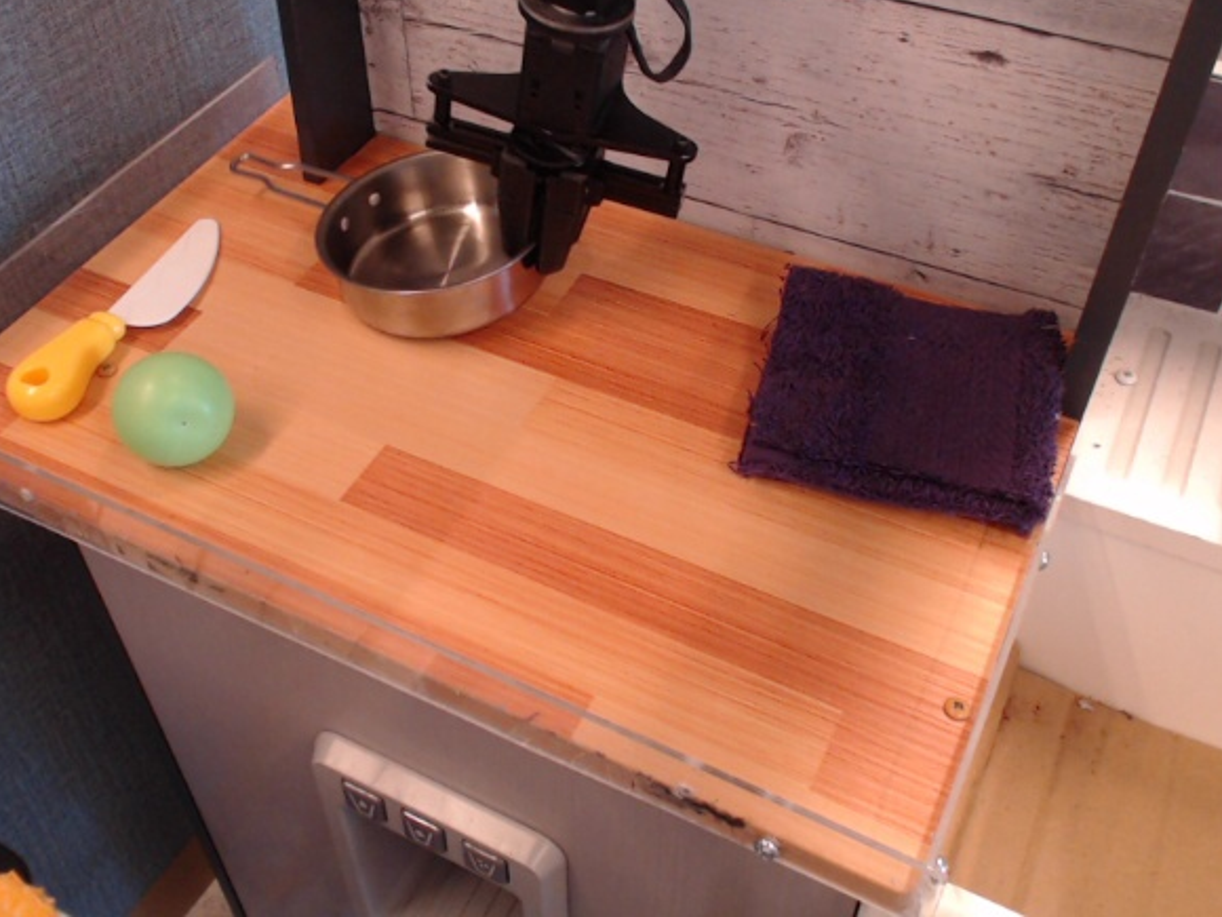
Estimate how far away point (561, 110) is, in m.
0.459
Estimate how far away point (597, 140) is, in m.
0.464
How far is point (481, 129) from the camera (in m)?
0.491
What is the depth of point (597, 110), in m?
0.457
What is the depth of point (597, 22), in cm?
43.0
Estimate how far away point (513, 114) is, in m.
0.468
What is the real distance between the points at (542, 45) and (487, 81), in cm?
4.4
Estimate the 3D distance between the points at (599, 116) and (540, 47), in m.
0.034
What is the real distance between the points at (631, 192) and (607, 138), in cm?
2.6
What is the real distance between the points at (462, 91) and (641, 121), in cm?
6.7
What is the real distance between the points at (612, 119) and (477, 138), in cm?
5.3
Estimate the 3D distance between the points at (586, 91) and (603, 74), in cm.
0.8
